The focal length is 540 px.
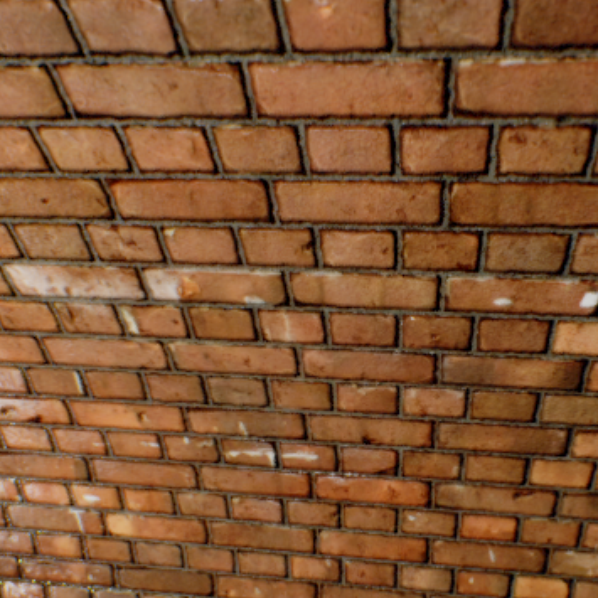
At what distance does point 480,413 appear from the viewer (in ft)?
3.82

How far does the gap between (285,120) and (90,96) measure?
0.32 metres

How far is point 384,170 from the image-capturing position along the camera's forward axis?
37.4 inches

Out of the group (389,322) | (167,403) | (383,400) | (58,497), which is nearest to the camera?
(389,322)

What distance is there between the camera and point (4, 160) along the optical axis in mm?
1129

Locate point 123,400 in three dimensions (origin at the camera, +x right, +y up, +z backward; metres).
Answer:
(-0.43, -0.26, -1.41)

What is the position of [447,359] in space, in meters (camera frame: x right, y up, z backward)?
(0.32, -0.13, -1.13)

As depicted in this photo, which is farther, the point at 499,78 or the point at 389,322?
the point at 389,322

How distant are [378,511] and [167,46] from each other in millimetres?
1086

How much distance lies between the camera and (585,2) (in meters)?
0.73

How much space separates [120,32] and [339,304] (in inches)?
22.0

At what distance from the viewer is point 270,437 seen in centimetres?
134

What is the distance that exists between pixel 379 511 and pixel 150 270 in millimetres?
803

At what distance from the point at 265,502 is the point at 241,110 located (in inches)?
38.1

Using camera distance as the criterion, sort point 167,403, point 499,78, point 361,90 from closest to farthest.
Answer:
1. point 499,78
2. point 361,90
3. point 167,403

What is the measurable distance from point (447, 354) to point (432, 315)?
3.9 inches

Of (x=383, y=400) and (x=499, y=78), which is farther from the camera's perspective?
(x=383, y=400)

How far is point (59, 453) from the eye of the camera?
5.06 feet

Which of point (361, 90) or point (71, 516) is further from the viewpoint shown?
point (71, 516)

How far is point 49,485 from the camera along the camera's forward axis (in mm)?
1590

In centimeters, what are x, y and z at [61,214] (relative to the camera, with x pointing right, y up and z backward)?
(-45, 15, -117)

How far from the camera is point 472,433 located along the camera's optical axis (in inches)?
46.9

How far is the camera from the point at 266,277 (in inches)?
44.8
